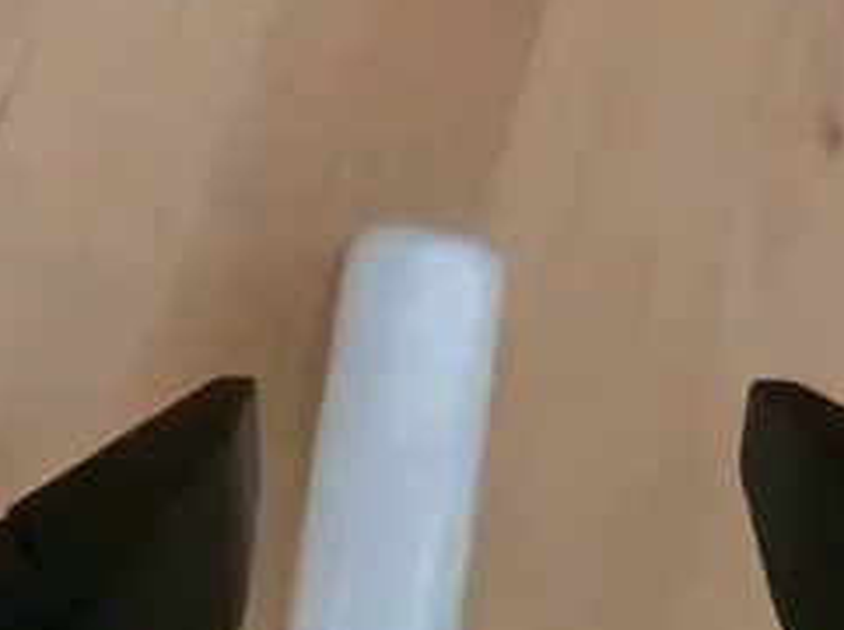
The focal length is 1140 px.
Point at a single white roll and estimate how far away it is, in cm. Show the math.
Position in the image: (400, 484)
Edges: (310, 484), (473, 506)
Size in pixels = sqrt((473 - 310)^2 + (506 - 484)^2) = 164 px
Actual size: about 2.8 cm
Depth = focal length * actual size / size in pixels = 1140 * 2.8 / 164 = 19.5 cm
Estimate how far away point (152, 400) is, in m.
0.194
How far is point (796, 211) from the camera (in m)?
0.239
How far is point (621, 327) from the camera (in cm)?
22.3
